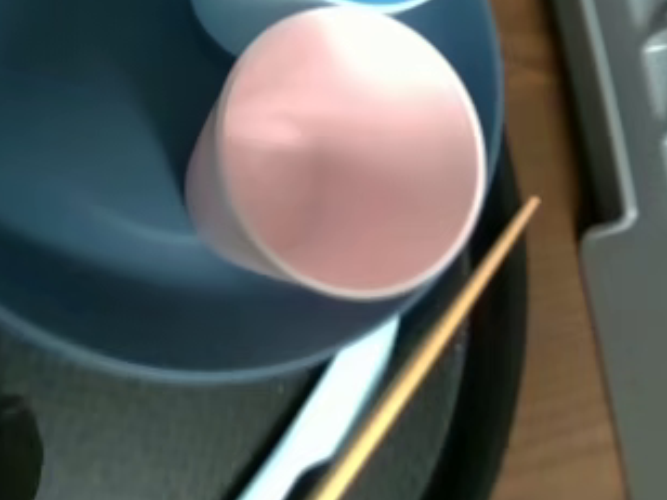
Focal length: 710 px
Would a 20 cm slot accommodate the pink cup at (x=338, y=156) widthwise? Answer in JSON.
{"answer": true}
